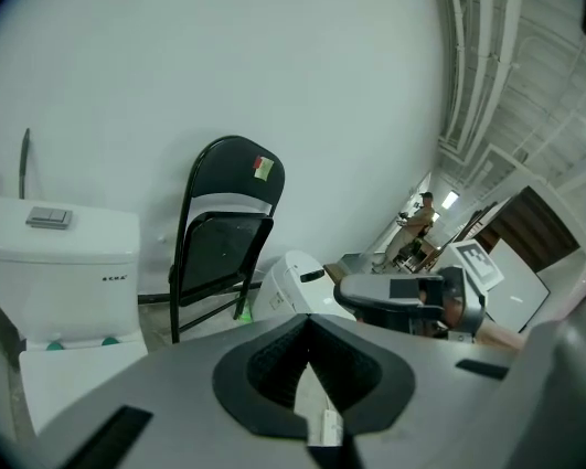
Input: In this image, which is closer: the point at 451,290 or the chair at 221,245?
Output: The point at 451,290, by the look of it.
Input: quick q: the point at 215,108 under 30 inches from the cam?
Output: Yes.
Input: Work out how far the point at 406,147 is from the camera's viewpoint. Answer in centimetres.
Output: Depth: 130.6 centimetres.
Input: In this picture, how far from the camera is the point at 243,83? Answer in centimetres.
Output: It's 40.7 centimetres away.
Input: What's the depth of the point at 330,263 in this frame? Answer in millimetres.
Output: That's 2149 millimetres.
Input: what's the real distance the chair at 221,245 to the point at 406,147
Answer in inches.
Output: It's about 70.2 inches.
